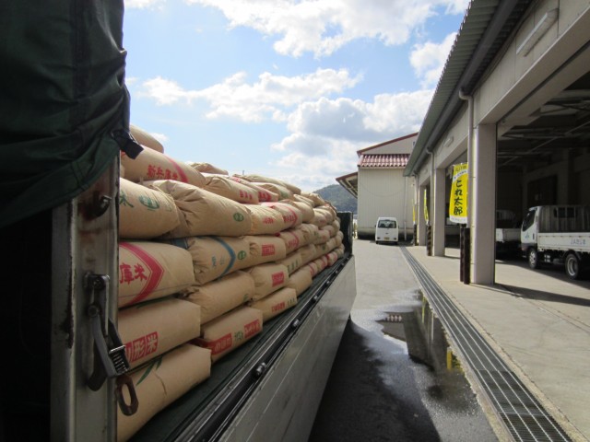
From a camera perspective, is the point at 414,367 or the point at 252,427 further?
the point at 414,367

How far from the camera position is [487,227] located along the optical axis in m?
9.56

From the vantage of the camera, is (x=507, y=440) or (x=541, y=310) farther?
(x=541, y=310)

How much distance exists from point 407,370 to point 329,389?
1.02 meters

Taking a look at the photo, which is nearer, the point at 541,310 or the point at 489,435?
the point at 489,435

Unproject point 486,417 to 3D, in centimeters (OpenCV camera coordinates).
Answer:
(161, 165, 346)

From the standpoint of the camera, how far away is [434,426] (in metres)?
3.32

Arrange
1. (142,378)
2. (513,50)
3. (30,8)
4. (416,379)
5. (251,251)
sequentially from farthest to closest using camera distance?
1. (513,50)
2. (416,379)
3. (251,251)
4. (142,378)
5. (30,8)

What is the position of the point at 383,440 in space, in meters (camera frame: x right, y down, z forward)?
(0.67, 1.66, 3.12)

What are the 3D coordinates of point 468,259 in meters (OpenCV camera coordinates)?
(4.26, 0.94, 10.11)

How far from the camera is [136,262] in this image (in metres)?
1.54

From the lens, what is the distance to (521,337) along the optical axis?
569 cm

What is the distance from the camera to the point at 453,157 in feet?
45.8

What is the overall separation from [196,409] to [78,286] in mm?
834

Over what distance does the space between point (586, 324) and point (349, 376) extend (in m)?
4.28

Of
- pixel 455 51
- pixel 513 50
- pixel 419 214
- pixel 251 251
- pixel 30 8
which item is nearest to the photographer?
pixel 30 8

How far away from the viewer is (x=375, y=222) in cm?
3025

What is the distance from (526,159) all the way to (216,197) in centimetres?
2083

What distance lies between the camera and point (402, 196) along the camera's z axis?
1190 inches

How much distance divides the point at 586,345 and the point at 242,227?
5.15 metres

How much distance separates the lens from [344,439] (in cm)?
314

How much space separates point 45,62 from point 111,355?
0.71 m

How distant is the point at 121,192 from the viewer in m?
1.59
